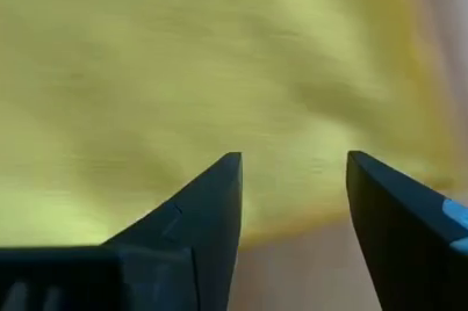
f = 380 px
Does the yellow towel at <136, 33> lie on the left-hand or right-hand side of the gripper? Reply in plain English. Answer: Left, that's it.
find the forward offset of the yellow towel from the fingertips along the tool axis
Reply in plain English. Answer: Around 1.4 in to go.
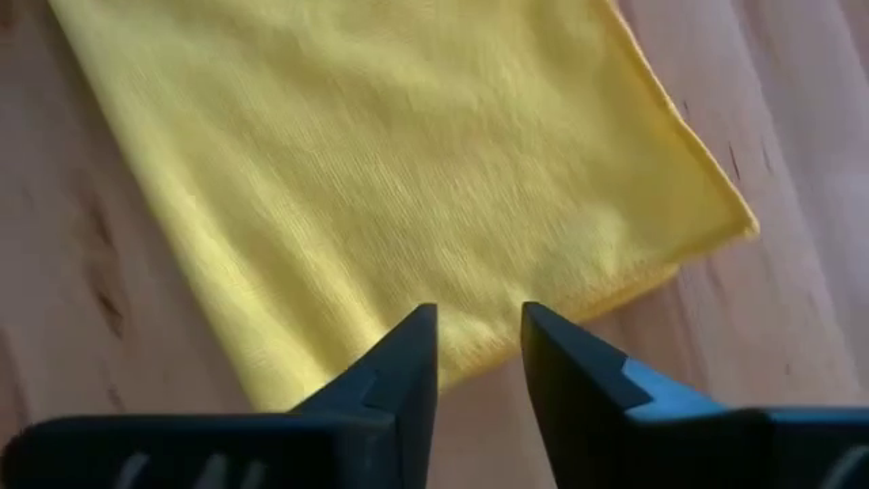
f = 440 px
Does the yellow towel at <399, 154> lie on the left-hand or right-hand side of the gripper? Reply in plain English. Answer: Left, that's it.
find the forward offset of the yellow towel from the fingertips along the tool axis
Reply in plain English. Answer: Around 3.1 in to go.
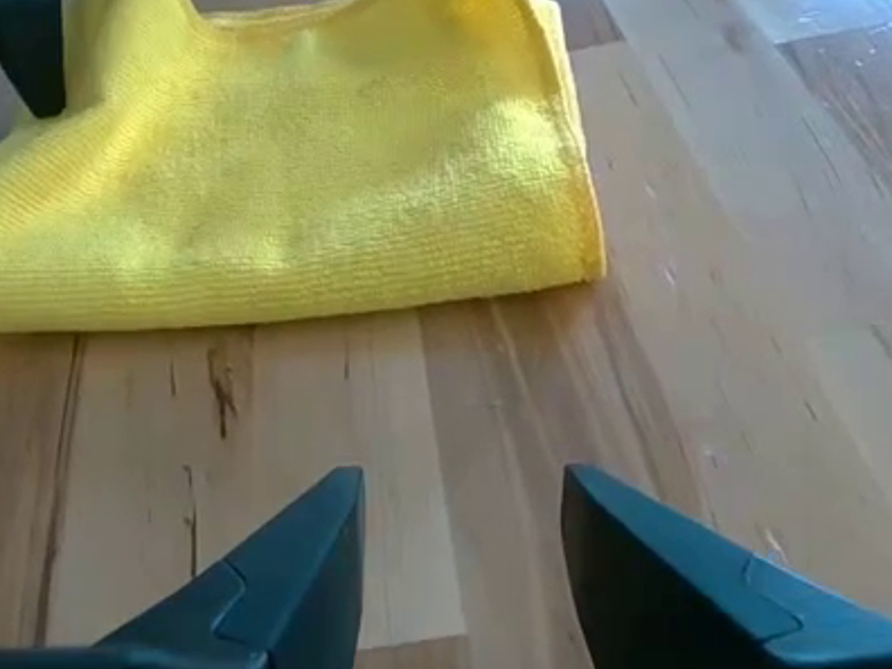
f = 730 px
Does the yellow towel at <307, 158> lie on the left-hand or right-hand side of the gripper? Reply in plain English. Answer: Left, that's it.
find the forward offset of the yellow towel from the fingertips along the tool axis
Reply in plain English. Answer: Around 4.8 in to go.
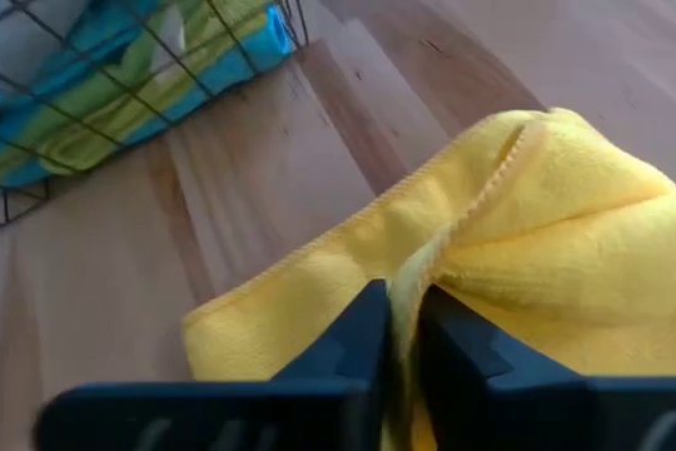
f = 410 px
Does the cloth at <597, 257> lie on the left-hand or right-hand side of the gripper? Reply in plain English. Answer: Right, that's it.
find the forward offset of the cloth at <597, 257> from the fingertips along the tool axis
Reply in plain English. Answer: Around 0.6 in to go.
